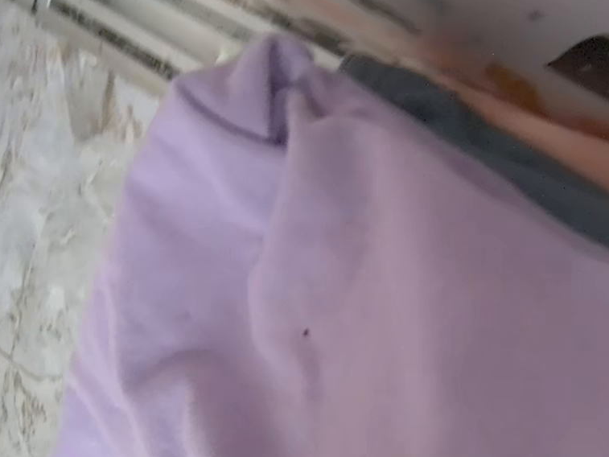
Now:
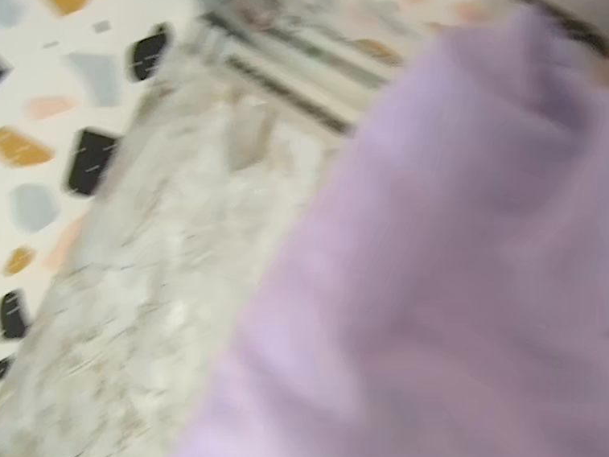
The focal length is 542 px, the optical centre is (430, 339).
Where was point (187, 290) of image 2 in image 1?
[60, 271]
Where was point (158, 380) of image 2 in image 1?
[50, 366]
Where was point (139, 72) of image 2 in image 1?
out of view
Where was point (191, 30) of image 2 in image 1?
out of view
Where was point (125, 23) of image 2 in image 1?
out of view
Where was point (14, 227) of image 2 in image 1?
out of view
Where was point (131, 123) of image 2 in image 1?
out of view
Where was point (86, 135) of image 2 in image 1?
out of view
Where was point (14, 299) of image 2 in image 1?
out of view
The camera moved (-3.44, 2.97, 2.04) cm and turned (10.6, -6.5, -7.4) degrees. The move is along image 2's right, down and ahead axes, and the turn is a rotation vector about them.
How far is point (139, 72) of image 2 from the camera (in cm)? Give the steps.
Match in image 1: out of view, so can't triangulate
Depth ≈ 45.2 cm
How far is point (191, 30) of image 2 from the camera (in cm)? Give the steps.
Match in image 1: out of view, so can't triangulate
Depth ≈ 44.9 cm
